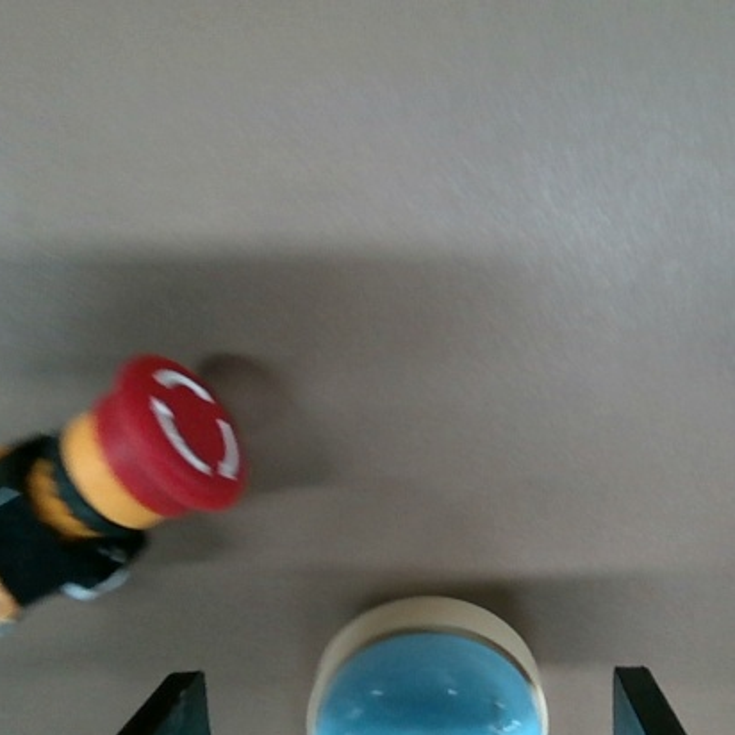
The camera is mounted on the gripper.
left/right distance from the fingertips to the red-capped push button at (x=79, y=489)
Answer in cm. Positive means right.
-7.0

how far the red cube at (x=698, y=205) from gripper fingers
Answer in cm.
Can't see any red cube

